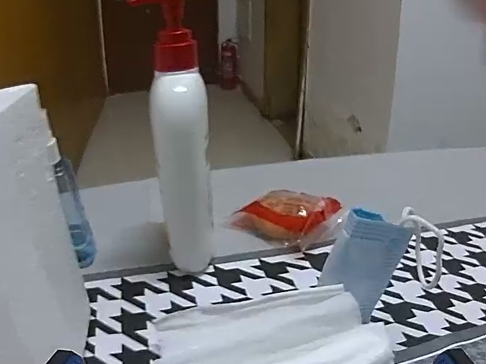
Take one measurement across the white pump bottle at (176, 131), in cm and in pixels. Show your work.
Actual size: about 3.6 cm
Endpoints: (152, 136), (208, 127)
Apparent size = sqrt((208 - 152)^2 + (136 - 127)^2) = 57 px
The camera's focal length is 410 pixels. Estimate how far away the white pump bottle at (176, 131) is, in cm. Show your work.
Distance from the camera = focal length * actual size / apparent size = 410 * 3.6 / 57 = 25.9 cm
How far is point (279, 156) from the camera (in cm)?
227.8
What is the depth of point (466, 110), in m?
1.32
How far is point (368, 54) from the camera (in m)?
1.34
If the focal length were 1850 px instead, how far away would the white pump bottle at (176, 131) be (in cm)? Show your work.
Distance from the camera = focal length * actual size / apparent size = 1850 * 3.6 / 57 = 116.8 cm
